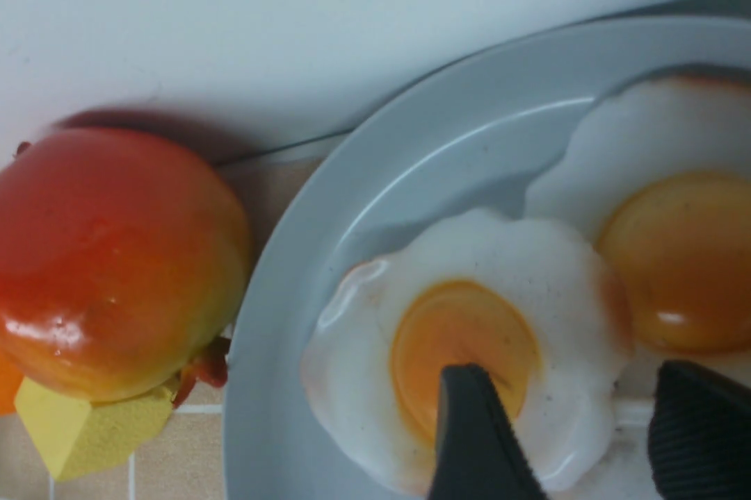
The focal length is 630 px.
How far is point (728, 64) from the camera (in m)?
0.127
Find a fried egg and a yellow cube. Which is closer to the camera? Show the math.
Fried egg: at (496, 296), depth ≈ 14.8 cm
Yellow cube: at (87, 435), depth ≈ 20.2 cm
Comparison: 14.8 < 20.2
Closer: fried egg
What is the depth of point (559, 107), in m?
0.146
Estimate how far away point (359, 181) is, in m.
0.173
